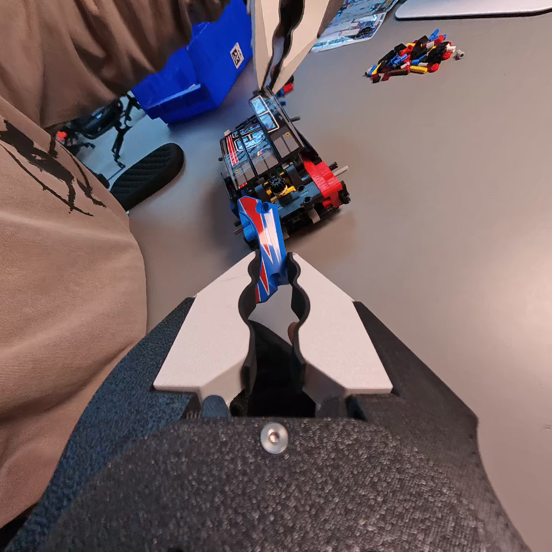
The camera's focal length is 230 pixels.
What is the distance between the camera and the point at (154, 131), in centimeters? 60.6cm.
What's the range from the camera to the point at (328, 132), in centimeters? 29.7cm.
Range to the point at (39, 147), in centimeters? 27.9cm.
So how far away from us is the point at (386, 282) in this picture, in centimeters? 17.9cm.
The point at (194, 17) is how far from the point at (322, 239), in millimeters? 351mm.
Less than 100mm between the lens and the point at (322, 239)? No.
